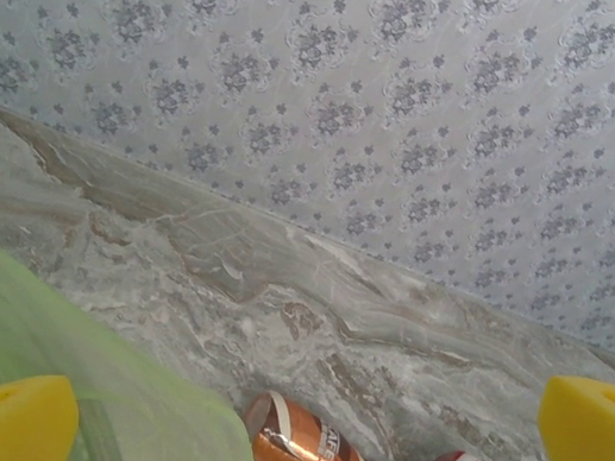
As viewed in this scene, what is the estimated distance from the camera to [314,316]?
0.558 m

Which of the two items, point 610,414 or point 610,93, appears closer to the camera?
point 610,414

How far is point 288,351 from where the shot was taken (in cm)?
51.2

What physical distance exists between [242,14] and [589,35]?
33.7 cm

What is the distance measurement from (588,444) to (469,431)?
1.786 ft

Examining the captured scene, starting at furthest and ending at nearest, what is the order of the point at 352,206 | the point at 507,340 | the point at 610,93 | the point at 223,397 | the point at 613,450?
the point at 507,340, the point at 352,206, the point at 610,93, the point at 223,397, the point at 613,450

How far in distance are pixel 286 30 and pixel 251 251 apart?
0.839ft

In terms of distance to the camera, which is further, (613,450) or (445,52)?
(445,52)

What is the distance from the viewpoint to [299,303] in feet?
1.831

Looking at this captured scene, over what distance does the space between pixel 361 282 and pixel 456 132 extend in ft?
0.745

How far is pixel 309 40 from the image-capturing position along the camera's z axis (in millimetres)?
468

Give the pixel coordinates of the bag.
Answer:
(33, 347)

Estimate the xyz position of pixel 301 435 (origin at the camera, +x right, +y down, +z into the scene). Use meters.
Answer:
(-0.005, 0.173, 0.394)

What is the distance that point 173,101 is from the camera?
0.528 metres

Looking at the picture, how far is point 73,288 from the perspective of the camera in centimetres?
43.9

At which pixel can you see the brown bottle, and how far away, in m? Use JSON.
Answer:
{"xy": [312, 447], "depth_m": 0.395}

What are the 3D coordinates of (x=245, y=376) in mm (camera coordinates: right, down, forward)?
(-63, 147, 470)

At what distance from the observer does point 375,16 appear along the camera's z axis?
44.7 centimetres

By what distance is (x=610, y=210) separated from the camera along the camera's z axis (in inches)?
23.87
